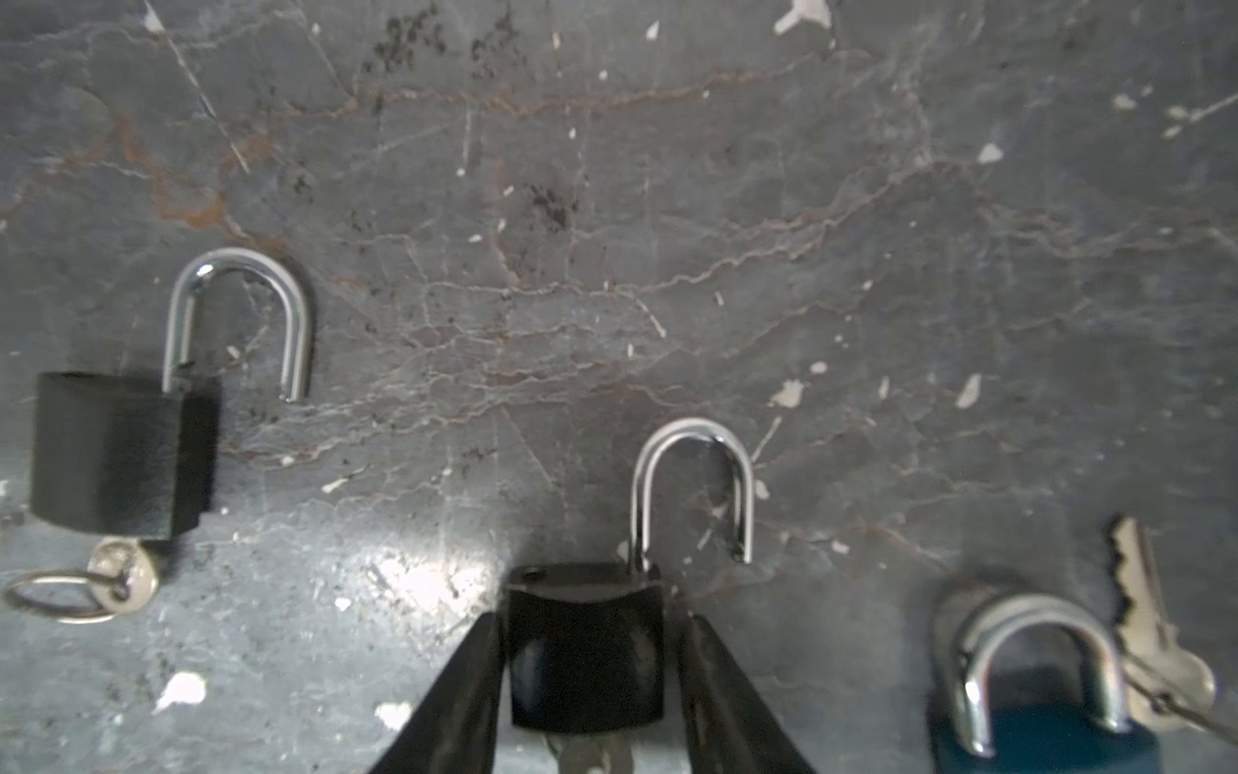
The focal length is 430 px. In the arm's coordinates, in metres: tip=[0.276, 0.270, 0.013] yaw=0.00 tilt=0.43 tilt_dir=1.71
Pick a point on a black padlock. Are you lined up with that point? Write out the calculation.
Black padlock: pixel (585, 660)
Spot straight below the gripper: (587, 634)
Offset right in the image ≈ 0.001 m
Offset up in the image ≈ 0.002 m
Image right, in the arm's axes = (cos(yaw), sin(yaw)) = (cos(0.00), sin(0.00)) = (1.000, 0.000)
Image up, in the arm's axes = (-sin(yaw), cos(yaw)) = (0.000, 1.000)
Move = offset right × image right + offset up × image up = 0.001 × (1.000, 0.000) + 0.002 × (0.000, 1.000) = (0.001, 0.002) m
Target = tip + move = (0.276, 0.270) + (0.001, 0.002) = (0.277, 0.272) m
Distance to move = √(0.001² + 0.002²) = 0.002 m
Lined up (within 0.02 m)? 0.002 < 0.02, so yes
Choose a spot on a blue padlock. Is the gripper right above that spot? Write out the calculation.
Blue padlock: pixel (1045, 744)
Spot straight below the gripper: (587, 634)
Offset right in the image ≈ 0.092 m
Offset up in the image ≈ -0.015 m
Image right, in the arm's axes = (cos(yaw), sin(yaw)) = (cos(0.00), sin(0.00)) = (1.000, 0.000)
Image up, in the arm's axes = (-sin(yaw), cos(yaw)) = (0.000, 1.000)
Move = offset right × image right + offset up × image up = 0.092 × (1.000, 0.000) + (-0.015) × (0.000, 1.000) = (0.092, -0.015) m
Target = tip + move = (0.276, 0.270) + (0.092, -0.015) = (0.368, 0.255) m
Distance to move = √(0.092² + (-0.015)²) = 0.093 m
Lined up (within 0.02 m)? 0.093 ≥ 0.02, so no
